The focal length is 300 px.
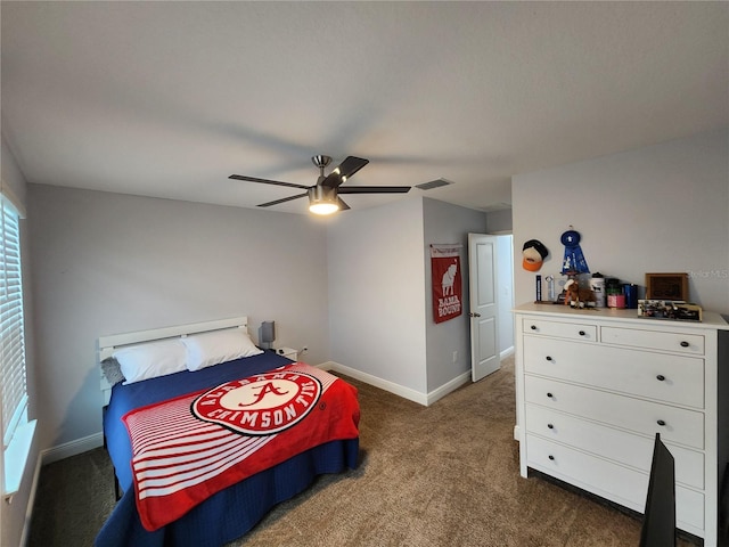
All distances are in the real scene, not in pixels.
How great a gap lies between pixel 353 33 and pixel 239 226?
313 cm

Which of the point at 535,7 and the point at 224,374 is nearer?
the point at 535,7

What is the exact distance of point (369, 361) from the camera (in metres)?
4.09

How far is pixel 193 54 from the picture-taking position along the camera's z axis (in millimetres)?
1117

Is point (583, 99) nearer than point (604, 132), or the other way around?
point (583, 99)

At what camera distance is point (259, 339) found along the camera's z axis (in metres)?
3.91

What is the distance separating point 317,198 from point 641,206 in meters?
2.34

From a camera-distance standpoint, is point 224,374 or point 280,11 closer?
point 280,11

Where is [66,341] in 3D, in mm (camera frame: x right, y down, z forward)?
(-2687, 611, 2686)

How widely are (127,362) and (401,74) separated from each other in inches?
126

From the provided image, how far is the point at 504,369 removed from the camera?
4.47 meters

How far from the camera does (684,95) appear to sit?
147 centimetres

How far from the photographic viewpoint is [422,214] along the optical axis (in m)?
3.40

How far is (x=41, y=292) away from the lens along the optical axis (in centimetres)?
257

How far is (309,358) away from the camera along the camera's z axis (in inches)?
174

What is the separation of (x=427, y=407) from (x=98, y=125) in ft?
11.9

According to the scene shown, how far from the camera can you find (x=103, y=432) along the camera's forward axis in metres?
2.81

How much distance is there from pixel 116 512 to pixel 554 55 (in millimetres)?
2860

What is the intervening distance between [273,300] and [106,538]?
9.17 feet

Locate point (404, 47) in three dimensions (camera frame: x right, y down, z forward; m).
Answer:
(0.15, -0.84, 1.11)

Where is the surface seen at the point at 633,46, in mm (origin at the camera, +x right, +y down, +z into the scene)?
(1021, -862, 1129)

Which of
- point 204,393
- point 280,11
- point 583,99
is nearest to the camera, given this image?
point 280,11

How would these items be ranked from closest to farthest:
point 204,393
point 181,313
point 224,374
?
point 204,393 < point 224,374 < point 181,313
